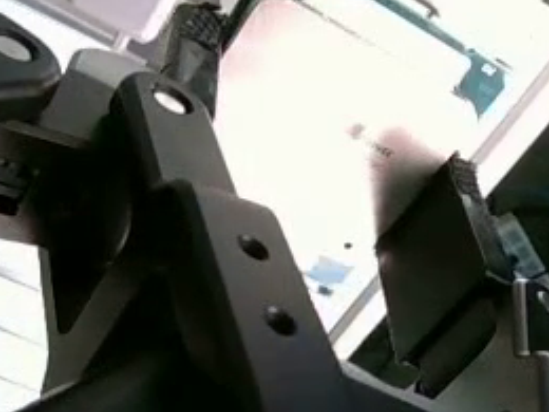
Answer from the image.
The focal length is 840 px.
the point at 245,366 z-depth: 2.9 in
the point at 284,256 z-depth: 3.7 in
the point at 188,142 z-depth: 4.2 in
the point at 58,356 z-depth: 4.2 in
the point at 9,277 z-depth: 18.8 in
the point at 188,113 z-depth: 4.5 in
